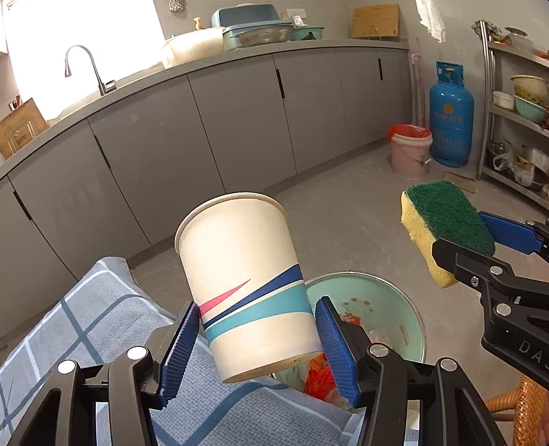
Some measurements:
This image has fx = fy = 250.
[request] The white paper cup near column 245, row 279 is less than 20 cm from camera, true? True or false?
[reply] True.
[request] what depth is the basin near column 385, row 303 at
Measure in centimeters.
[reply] 35.8 cm.
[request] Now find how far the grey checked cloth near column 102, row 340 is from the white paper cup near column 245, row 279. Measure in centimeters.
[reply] 25.5 cm.
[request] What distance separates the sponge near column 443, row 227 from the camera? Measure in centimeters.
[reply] 13.2 cm.
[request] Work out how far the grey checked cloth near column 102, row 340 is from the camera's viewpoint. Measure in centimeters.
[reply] 22.8 cm.
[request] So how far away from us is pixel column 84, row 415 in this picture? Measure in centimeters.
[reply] 4.3 cm.
